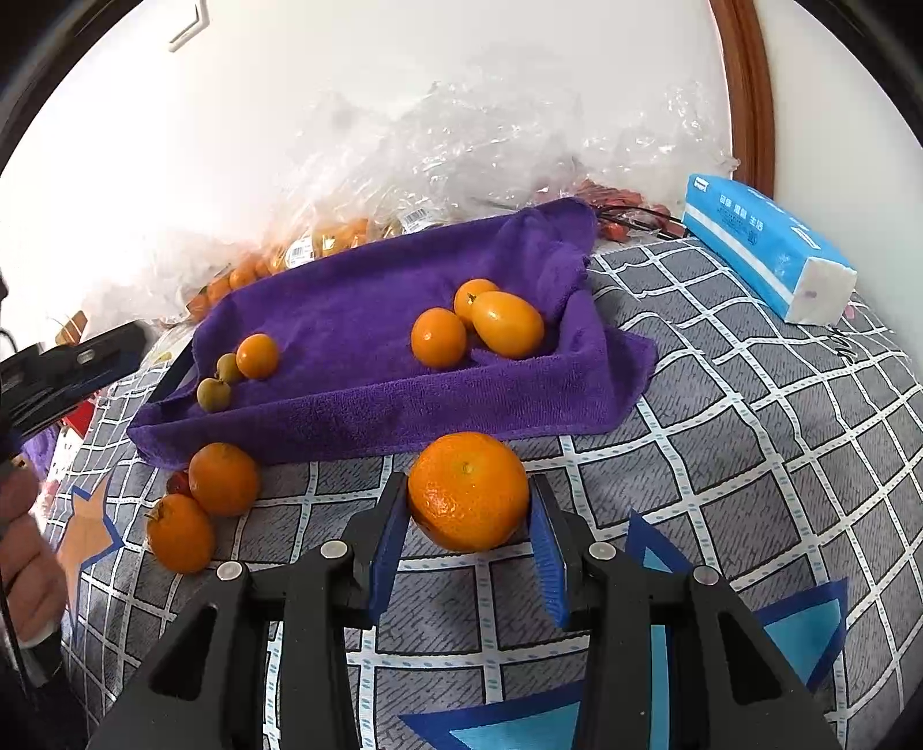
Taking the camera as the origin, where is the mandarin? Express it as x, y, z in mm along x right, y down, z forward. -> (0, 29, 102)
